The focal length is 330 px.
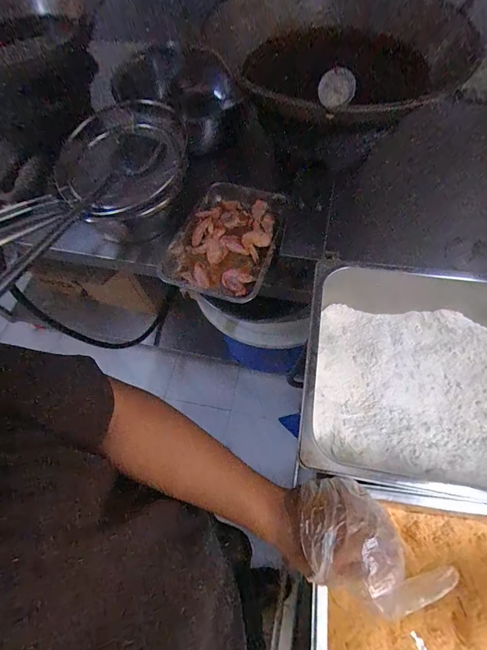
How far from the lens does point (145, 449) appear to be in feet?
1.224

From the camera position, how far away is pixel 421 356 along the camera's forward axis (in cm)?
58.6

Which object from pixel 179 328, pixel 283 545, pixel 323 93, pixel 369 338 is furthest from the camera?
pixel 179 328

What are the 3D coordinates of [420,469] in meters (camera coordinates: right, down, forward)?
(0.262, 0.213, 0.487)

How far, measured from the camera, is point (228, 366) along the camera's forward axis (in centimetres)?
138.8

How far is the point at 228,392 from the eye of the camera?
1420 millimetres

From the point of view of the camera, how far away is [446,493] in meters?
0.400

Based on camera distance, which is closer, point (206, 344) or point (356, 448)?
point (356, 448)

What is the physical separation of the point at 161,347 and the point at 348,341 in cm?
94.6

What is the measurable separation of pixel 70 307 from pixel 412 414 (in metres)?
1.249

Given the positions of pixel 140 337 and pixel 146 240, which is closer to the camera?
pixel 146 240

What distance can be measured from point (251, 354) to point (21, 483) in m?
1.053

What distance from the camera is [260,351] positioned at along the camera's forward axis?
1.344 metres

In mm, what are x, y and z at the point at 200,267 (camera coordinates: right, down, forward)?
(-90, -120, 686)

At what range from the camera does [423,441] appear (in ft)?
1.668

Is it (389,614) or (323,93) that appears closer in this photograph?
(389,614)

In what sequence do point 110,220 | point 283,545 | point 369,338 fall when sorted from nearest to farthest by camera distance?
point 283,545
point 369,338
point 110,220

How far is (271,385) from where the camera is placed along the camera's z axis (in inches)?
54.43

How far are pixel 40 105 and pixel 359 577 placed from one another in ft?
2.501

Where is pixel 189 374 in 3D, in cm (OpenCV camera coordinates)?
(-23.3, 21.2, 141.5)

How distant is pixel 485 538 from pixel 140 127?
37.35 inches

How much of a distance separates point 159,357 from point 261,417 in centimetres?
50.3

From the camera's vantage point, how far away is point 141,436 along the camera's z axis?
1.223 feet
